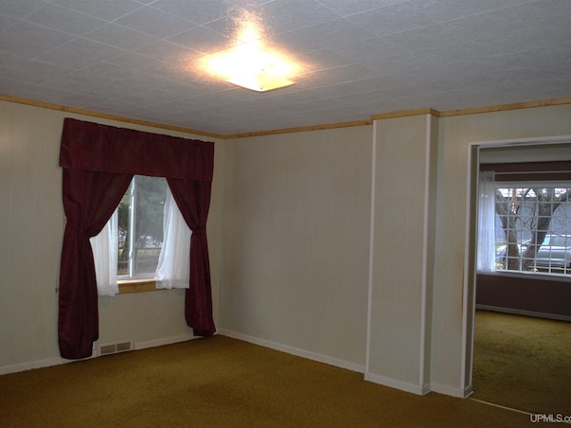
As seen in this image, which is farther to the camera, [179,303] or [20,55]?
[179,303]

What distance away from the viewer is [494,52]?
2.89 meters

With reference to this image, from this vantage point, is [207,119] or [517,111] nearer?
[517,111]

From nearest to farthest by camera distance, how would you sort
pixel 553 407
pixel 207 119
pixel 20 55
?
1. pixel 20 55
2. pixel 553 407
3. pixel 207 119

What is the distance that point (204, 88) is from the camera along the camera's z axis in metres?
3.90

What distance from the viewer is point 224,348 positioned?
5507 mm

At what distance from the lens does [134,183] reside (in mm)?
5407

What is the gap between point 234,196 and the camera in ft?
20.1

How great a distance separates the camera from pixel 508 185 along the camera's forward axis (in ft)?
28.1

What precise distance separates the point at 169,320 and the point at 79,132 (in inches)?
92.0

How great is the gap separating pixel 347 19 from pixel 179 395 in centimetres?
320

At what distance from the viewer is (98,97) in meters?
4.30

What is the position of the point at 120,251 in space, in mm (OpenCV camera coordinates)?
(-1797, 408, 5324)

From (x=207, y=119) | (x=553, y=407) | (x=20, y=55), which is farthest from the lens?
(x=207, y=119)

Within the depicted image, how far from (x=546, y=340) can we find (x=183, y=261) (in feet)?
15.8

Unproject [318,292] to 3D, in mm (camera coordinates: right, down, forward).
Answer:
(355, 836, 5241)

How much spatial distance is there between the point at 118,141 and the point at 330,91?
240cm

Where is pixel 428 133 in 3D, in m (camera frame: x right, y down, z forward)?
(1.26, -0.70, 4.31)

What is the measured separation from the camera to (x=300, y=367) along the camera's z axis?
16.2 ft

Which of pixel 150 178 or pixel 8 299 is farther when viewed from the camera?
pixel 150 178

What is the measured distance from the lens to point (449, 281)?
14.2 feet

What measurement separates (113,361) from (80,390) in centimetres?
82

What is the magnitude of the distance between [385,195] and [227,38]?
7.59ft
